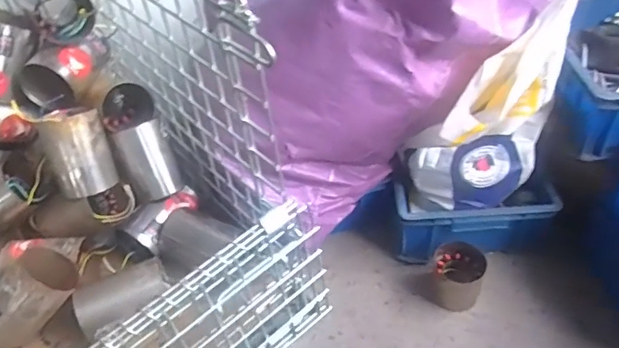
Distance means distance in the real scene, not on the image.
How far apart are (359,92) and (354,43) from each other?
72mm

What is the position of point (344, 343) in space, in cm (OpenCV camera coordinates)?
(6.4, 30.7, 91.7)

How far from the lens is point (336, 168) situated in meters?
0.869

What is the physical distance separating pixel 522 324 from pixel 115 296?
2.284ft

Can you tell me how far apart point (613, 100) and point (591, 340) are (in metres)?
0.416

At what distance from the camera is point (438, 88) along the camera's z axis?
2.538 ft

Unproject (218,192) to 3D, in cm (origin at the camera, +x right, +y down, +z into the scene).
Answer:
(-16.0, 3.3, 89.1)

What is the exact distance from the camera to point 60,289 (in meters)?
0.747

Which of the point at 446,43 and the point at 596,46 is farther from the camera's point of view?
the point at 596,46

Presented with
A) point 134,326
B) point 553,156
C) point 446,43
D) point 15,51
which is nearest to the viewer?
point 134,326

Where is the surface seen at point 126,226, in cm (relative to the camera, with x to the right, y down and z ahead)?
(-31.0, 8.9, 85.8)

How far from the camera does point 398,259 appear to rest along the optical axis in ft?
3.432

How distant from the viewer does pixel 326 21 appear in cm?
69.3

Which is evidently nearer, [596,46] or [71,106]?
[71,106]

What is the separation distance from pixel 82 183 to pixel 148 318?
341 mm

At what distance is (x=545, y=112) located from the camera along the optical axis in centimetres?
86.0

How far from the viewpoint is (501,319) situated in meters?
0.925

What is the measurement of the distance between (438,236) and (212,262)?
49.5 cm

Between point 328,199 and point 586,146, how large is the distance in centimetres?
44.3

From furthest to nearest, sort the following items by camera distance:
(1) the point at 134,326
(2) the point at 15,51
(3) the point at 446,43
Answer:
(2) the point at 15,51
(3) the point at 446,43
(1) the point at 134,326

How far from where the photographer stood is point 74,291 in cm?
75.7

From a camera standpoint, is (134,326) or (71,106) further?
(71,106)

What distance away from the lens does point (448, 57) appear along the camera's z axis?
732mm
